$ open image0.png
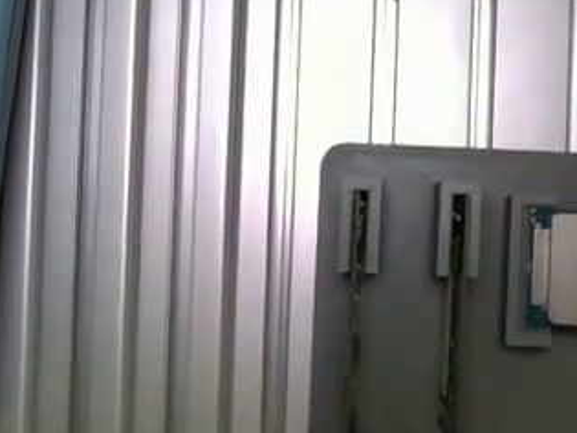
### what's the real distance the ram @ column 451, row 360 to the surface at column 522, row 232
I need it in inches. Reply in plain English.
Just about 2.2 inches.

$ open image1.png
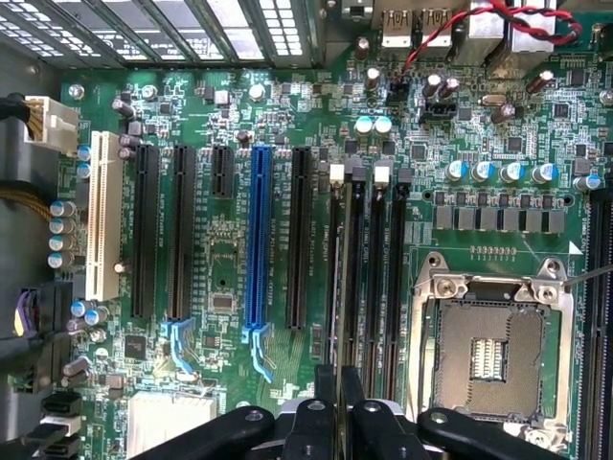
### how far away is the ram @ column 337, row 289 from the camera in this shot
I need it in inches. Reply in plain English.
It's 7.5 inches away.

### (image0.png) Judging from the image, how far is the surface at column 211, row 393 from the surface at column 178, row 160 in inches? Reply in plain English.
That's roughly 3.8 inches.

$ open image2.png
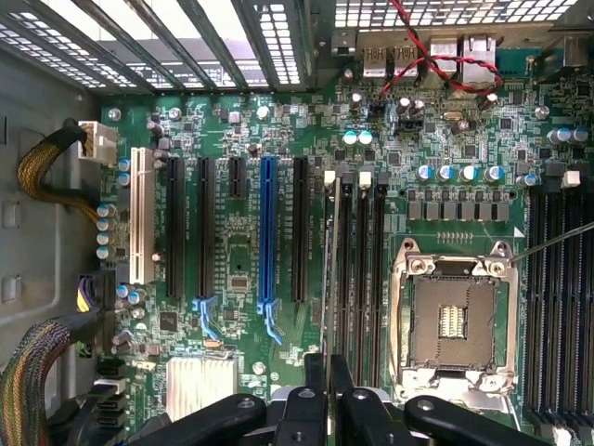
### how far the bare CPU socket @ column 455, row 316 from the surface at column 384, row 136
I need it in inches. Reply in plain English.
Around 4.7 inches.

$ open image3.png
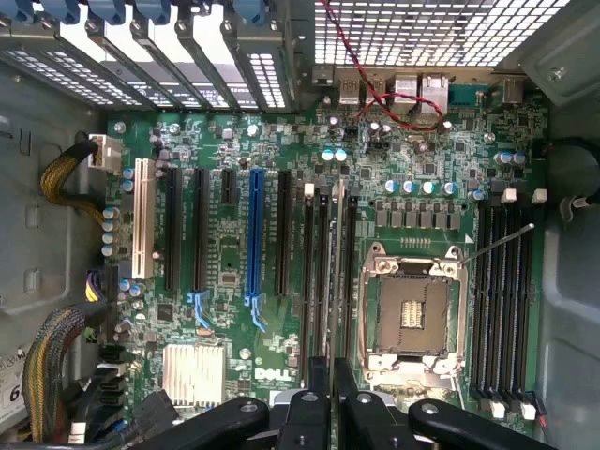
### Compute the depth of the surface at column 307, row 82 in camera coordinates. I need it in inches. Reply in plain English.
That's 10.0 inches.

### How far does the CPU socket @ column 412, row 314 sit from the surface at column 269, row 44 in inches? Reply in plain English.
Estimated: 8.0 inches.

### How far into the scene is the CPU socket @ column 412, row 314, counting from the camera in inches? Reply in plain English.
Somewhere near 10.5 inches.

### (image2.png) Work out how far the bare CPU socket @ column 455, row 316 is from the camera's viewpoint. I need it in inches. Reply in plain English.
I'd say 8.9 inches.

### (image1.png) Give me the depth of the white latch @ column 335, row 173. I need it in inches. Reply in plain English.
Roughly 6.8 inches.

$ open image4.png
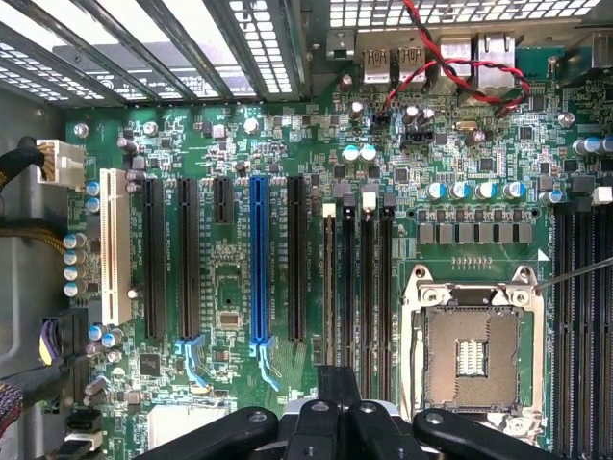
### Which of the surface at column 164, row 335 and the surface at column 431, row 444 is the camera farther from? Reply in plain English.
The surface at column 164, row 335 is the more distant one.

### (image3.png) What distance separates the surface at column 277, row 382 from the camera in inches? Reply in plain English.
Close to 10.8 inches.

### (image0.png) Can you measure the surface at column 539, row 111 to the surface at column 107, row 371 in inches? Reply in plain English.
Roughly 8.0 inches.

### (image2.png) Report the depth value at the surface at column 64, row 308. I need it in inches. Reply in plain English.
Maybe 8.8 inches.

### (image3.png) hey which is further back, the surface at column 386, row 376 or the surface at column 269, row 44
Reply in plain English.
It would be the surface at column 386, row 376.

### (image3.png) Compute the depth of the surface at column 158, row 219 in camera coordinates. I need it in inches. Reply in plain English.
It's about 10.8 inches away.

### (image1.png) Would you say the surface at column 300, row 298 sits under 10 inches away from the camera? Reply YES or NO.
YES.

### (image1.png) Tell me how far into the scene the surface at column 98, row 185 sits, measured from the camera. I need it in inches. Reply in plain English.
It's roughly 7.4 inches from the lens.

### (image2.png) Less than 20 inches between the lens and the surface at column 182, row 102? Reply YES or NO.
YES.

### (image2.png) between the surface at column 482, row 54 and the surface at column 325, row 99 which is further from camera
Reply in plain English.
The surface at column 325, row 99 lies farther out.

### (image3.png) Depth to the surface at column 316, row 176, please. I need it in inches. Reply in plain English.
Maybe 10.7 inches.

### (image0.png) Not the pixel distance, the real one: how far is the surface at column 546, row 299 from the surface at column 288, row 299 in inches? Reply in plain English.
About 4.0 inches apart.

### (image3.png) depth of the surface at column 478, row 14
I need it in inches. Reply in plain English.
Around 6.6 inches.

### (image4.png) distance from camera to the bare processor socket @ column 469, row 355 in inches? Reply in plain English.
I'd say 8.2 inches.

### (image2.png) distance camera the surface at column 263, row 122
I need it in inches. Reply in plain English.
Close to 9.3 inches.

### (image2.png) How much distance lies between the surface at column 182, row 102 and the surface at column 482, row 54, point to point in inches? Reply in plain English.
About 7.1 inches apart.

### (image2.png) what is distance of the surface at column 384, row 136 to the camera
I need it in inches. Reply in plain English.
Roughly 9.0 inches.

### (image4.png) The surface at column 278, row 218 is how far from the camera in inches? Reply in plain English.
Depth: 8.4 inches.

